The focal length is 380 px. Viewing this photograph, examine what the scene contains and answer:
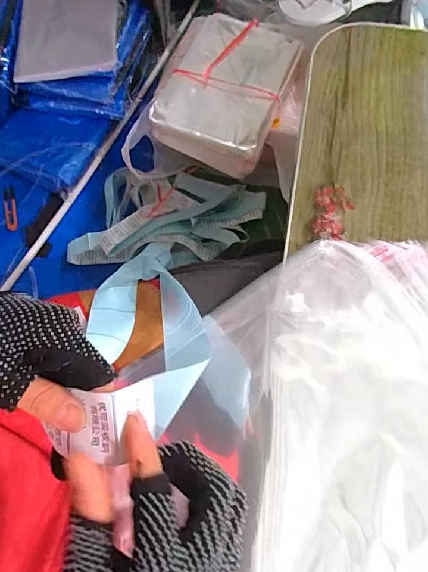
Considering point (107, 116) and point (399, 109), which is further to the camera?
point (107, 116)

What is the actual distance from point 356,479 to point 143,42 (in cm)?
95.3

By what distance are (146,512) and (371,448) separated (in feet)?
0.613

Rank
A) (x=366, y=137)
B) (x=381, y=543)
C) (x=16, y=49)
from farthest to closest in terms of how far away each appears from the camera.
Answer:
(x=16, y=49)
(x=366, y=137)
(x=381, y=543)

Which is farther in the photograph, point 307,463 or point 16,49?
point 16,49

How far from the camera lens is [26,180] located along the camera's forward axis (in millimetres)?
875

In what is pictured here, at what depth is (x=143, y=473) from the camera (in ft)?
0.657

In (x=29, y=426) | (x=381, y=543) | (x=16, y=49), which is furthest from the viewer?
(x=16, y=49)

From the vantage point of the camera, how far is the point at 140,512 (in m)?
0.193

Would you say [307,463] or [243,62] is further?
[243,62]

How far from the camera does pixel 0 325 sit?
21.2cm

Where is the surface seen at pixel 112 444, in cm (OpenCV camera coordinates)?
(-5.7, 8.7, 22.2)

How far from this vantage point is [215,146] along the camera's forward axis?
28.55 inches

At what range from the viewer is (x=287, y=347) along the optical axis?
32.4 centimetres

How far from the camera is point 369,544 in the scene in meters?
0.287

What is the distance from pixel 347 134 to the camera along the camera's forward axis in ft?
1.225

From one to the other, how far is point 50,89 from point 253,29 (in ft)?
1.537

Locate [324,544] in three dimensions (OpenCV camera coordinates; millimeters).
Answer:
(76, 177, 291)

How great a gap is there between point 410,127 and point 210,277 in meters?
0.249

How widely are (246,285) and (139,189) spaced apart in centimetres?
59.8

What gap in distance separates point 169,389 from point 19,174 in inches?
32.67

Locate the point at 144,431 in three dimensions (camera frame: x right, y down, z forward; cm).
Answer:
(-3.9, 7.9, 22.0)

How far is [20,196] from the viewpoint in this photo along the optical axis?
2.856ft
